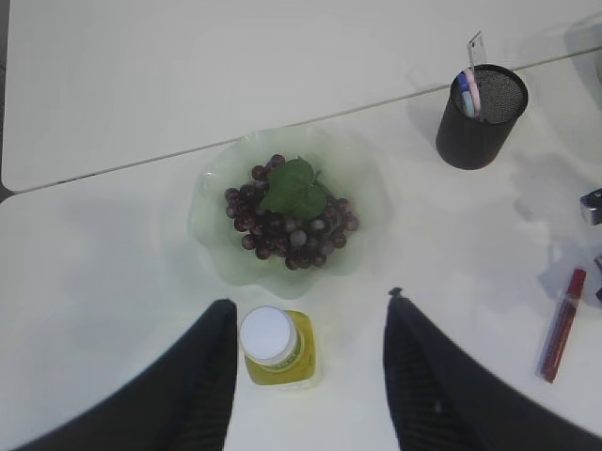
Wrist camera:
Can you tell how far the bottle at pixel x=275, y=349 is from the camera? In inches, please.

Maybe 12.9 inches.

How far does the point at x=344, y=189 lie from the point of view of this shot? In inches, please.

Estimated at 22.0 inches.

Which is at less depth: the point at x=595, y=29 or the point at x=353, y=315?

The point at x=353, y=315 sits closer.

What's the range from the camera to the point at x=28, y=62? In inches, please.

About 29.6 inches.

Give an estimate of the distance between the point at x=201, y=171 and the bottle at pixel x=275, y=349. In inches, please.

Approximately 14.3 inches.

between the point at x=201, y=171 and the point at x=415, y=326 which is further from camera

My answer is the point at x=201, y=171.

How far is it from the point at x=415, y=326 over to the point at x=28, y=62? In inches, please.

Estimated: 33.2 inches.

